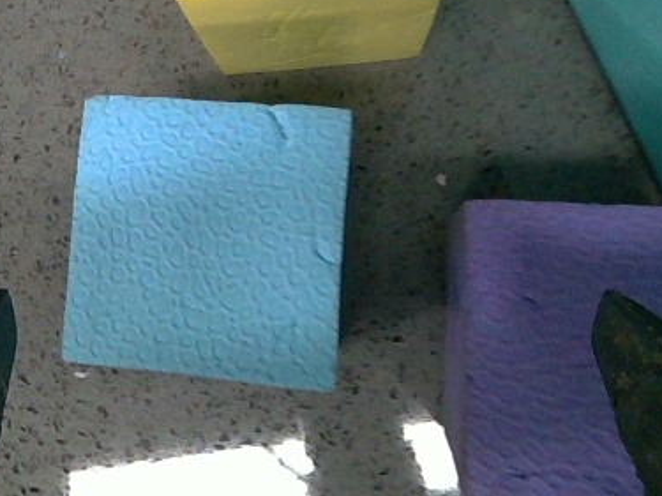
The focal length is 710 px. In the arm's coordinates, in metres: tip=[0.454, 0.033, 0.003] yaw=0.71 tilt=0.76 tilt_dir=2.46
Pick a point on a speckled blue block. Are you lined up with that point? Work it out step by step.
Speckled blue block: at (210, 203)
Spot straight below the gripper: (306, 309)
Error right in the picture ≈ -0.019 m
Error up in the picture ≈ 0.021 m
Picture right, in the arm's axes = (cos(yaw), sin(yaw)) = (cos(0.71), sin(0.71)) = (0.758, 0.652)
Picture up, in the arm's axes = (-sin(yaw), cos(yaw)) = (-0.652, 0.758)
Move = error right × picture right + error up × picture up = -0.019 × (0.758, 0.652) + 0.021 × (-0.652, 0.758) = (-0.028, 0.004) m
New position = tip + move = (0.454, 0.033) + (-0.028, 0.004) = (0.426, 0.037) m
Distance to move = √((-0.028)² + 0.004²) = 0.028 m
Lined up (within 0.02 m)? 0.028 ≥ 0.02, so no
